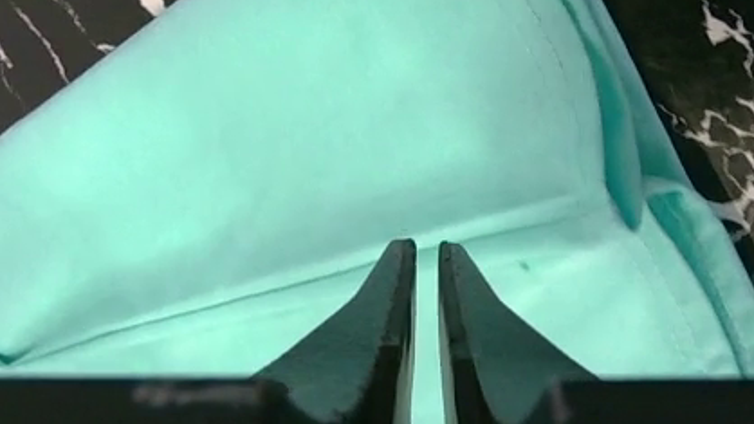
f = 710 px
1. What is the depth gap between the gripper fingertips and the mint cloth at (x=408, y=67), along the approach direction only? In cm, please. Format: JSON
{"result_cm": 6.5}
2. how far left or right do the fingers have to go to be in line with the mint cloth at (x=408, y=67)
In cm, please. Format: JSON Positive means right.
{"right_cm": -0.5}
